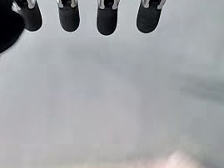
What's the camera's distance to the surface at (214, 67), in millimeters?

The camera is separated from the surface at (214, 67) by 319 mm.

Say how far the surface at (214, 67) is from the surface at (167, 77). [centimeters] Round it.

Straight-line distance, the surface at (214, 67) to the surface at (167, 77): 6 cm.

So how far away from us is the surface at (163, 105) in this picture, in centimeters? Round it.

Looking through the camera, the surface at (163, 105) is about 29 cm away.

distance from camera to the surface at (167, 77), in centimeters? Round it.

The surface at (167, 77) has a depth from the camera of 30 cm.

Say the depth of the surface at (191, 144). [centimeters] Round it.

From the lens, the surface at (191, 144) is about 31 cm away.

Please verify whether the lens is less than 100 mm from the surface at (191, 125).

no

